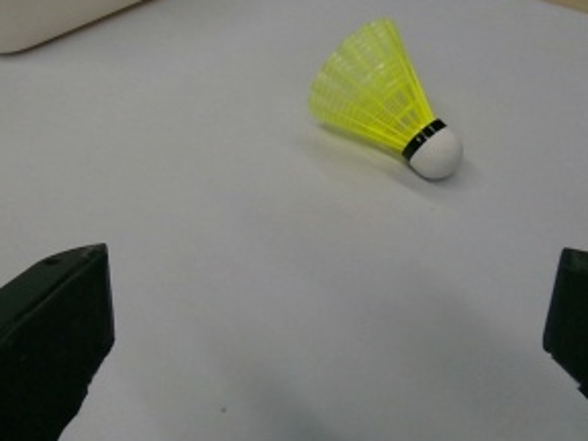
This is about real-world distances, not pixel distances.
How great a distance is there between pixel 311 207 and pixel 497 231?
0.288 ft

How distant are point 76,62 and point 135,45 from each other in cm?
4.5

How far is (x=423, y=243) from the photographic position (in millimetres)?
205

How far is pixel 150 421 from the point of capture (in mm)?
160

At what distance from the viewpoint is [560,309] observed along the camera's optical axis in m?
0.078

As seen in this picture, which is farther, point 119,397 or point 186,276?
point 186,276

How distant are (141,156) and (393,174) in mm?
142

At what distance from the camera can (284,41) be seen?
0.330 meters

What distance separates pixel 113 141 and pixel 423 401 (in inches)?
8.61

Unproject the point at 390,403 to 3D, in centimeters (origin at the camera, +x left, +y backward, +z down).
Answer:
(-3.5, -16.0, 6.6)

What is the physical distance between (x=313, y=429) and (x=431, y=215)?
0.114 metres

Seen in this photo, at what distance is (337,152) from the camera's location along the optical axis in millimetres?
248

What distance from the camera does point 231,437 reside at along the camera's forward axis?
0.510 ft

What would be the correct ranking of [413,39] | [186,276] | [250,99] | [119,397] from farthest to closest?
[413,39] → [250,99] → [186,276] → [119,397]

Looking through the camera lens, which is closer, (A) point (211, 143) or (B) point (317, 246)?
(B) point (317, 246)

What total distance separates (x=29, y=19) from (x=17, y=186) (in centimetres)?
15.7

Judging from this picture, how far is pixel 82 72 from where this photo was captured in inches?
12.47

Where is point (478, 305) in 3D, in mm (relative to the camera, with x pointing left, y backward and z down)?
(-76, -183, 35)

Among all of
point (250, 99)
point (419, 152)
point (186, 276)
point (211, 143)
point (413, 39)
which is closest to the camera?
point (186, 276)

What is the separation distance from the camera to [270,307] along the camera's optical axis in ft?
0.615

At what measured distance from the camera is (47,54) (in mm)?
336

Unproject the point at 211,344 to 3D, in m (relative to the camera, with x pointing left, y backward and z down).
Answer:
(0.034, -0.179, 0.050)

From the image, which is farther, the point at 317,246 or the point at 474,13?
the point at 474,13
